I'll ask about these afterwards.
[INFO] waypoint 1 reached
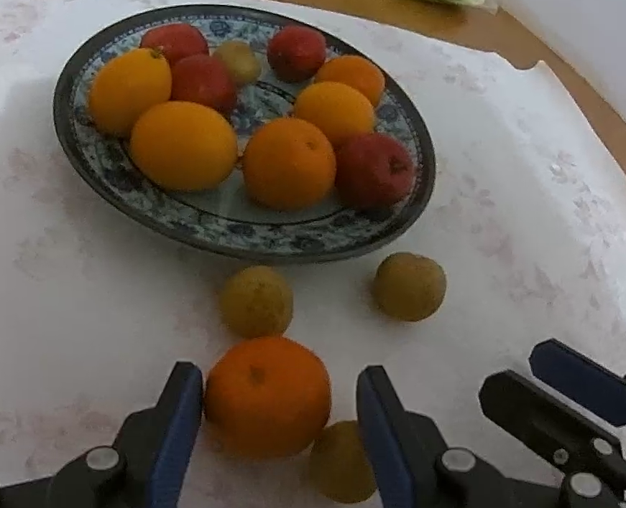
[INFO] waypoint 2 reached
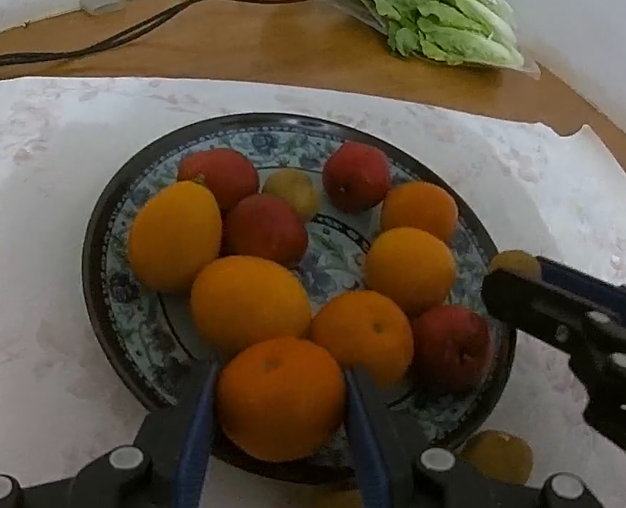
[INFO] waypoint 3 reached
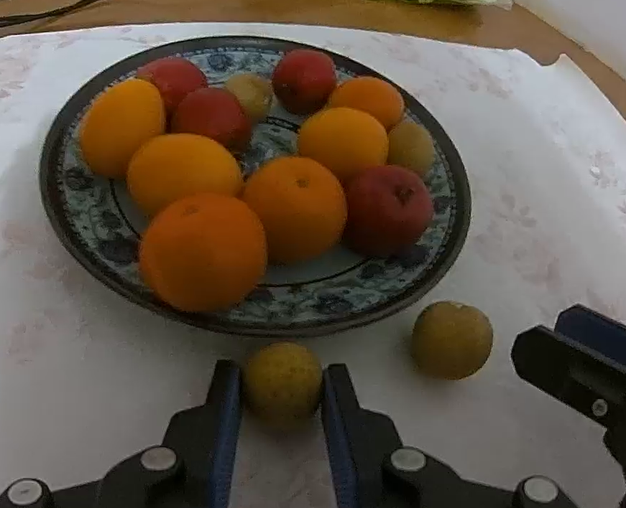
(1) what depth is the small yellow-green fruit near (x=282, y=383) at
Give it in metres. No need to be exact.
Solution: About 0.11 m
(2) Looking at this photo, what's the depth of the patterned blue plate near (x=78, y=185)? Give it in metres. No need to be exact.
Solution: About 0.15 m
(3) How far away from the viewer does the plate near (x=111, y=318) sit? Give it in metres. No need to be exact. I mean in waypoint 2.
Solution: About 0.13 m
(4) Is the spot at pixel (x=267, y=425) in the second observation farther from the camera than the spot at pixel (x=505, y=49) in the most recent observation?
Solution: No
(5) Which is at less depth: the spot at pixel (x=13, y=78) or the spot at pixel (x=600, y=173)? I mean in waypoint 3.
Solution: The spot at pixel (x=13, y=78)
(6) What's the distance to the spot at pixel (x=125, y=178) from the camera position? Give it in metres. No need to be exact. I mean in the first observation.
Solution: About 0.15 m
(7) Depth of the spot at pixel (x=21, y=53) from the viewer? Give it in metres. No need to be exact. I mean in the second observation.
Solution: About 0.24 m
